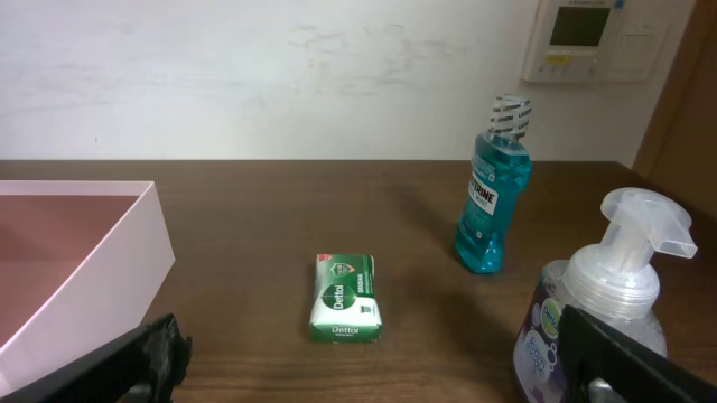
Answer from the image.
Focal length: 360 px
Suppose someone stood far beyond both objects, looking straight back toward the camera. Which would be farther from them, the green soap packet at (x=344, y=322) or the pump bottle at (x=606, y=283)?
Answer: the pump bottle
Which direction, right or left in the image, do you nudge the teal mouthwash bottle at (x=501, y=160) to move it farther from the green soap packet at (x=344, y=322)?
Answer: right
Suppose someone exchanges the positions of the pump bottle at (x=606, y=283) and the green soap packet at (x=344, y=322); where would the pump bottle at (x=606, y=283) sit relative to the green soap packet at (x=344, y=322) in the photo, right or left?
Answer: left
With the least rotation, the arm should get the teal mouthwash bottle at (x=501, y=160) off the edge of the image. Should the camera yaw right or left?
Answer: left
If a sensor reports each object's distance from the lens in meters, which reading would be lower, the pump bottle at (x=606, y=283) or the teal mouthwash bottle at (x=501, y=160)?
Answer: the pump bottle
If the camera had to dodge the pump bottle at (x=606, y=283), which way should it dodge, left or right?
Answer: left
